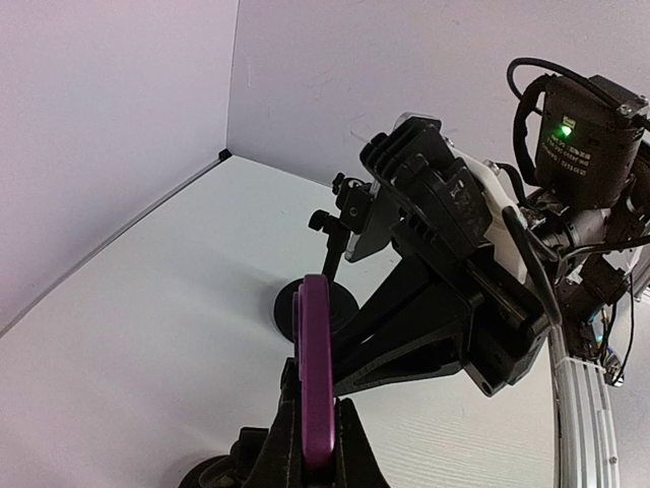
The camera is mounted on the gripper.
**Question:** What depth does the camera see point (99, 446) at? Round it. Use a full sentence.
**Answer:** By my estimate, point (99, 446) is 26 cm from the camera.

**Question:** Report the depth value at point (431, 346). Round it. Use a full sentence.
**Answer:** From the lens, point (431, 346) is about 17 cm away.

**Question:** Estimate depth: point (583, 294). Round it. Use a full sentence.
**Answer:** The photo places point (583, 294) at a depth of 46 cm.

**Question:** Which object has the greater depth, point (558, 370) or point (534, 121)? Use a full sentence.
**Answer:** Between point (558, 370) and point (534, 121), the object deeper in the scene is point (534, 121).

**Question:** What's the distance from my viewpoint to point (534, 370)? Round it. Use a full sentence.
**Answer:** The estimated depth of point (534, 370) from the camera is 42 cm.

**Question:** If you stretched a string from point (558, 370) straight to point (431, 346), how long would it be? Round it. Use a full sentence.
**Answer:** The estimated distance from point (431, 346) to point (558, 370) is 42 cm.

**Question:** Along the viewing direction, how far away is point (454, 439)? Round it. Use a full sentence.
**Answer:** The z-distance from the camera to point (454, 439) is 33 cm.

